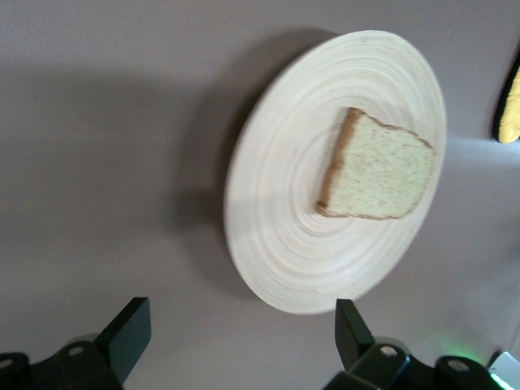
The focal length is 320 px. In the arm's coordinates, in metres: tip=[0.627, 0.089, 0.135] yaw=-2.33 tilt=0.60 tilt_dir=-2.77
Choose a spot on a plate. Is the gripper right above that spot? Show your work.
Plate: at (302, 259)
Spot straight below the gripper: (165, 225)
Gap right in the picture: about 0.142 m
Gap up in the picture: about -0.071 m
Picture right, in the arm's axes = (cos(yaw), sin(yaw)) = (cos(-2.33), sin(-2.33)) = (-0.688, -0.725)
Picture up, in the arm's axes = (-sin(yaw), cos(yaw)) = (0.725, -0.688)
Move = gap right * picture right + gap up * picture up = 0.142 * (-0.688, -0.725) + (-0.071) * (0.725, -0.688) = (-0.149, -0.054) m
New position = tip + move = (0.627, 0.089) + (-0.149, -0.054) = (0.478, 0.035) m
Length of the move = sqrt((-0.149)^2 + (-0.054)^2) = 0.158 m
Lined up (within 0.02 m)? 0.158 >= 0.02, so no
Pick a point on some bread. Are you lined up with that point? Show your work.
Bread: at (378, 175)
Spot straight below the gripper: (165, 225)
Gap right in the picture: about 0.231 m
Gap up in the picture: about 0.018 m
Picture right, in the arm's axes = (cos(yaw), sin(yaw)) = (cos(-2.33), sin(-2.33)) = (-0.688, -0.725)
Picture up, in the arm's axes = (-sin(yaw), cos(yaw)) = (0.725, -0.688)
Move = gap right * picture right + gap up * picture up = 0.231 * (-0.688, -0.725) + 0.018 * (0.725, -0.688) = (-0.146, -0.180) m
New position = tip + move = (0.627, 0.089) + (-0.146, -0.180) = (0.481, -0.091) m
Length of the move = sqrt((-0.146)^2 + (-0.180)^2) = 0.232 m
Lined up (within 0.02 m)? 0.232 >= 0.02, so no
